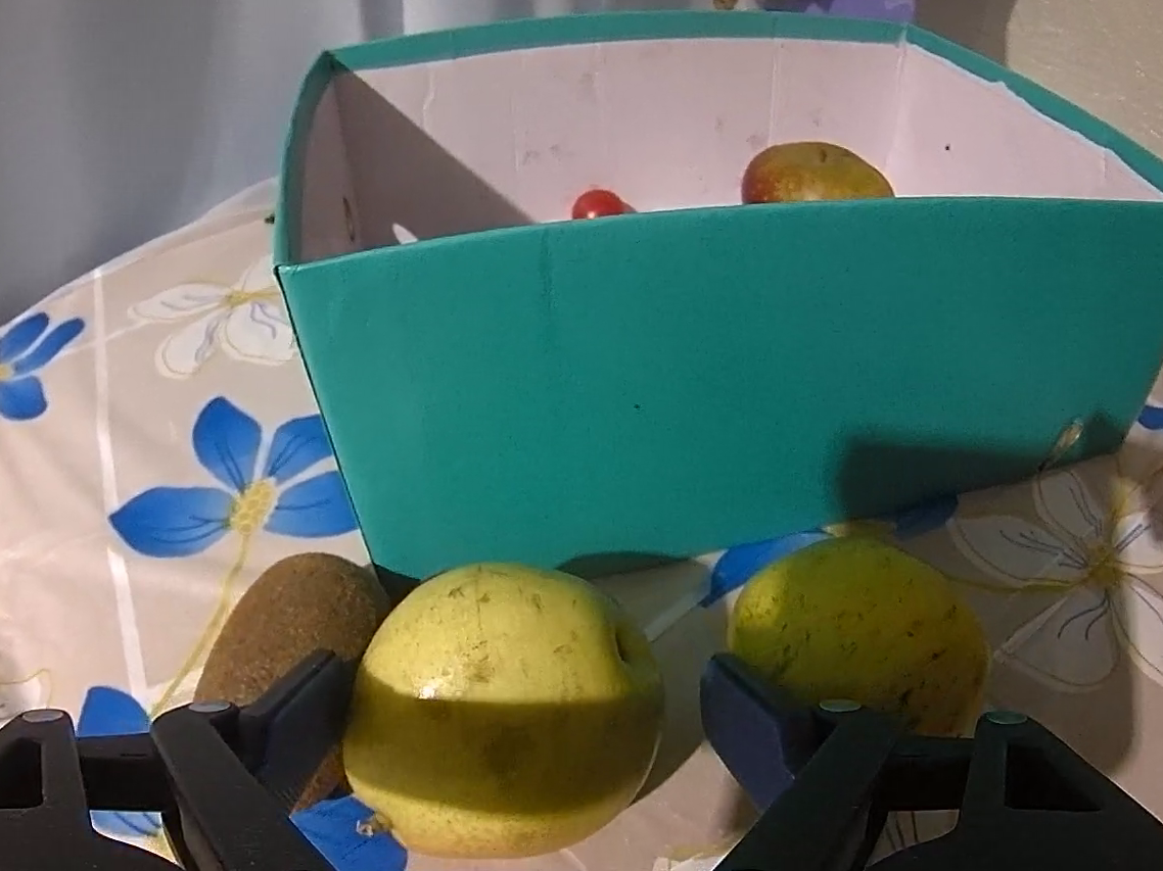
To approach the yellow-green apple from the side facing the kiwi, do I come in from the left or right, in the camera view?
Left.
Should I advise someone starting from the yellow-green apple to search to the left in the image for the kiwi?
Yes.
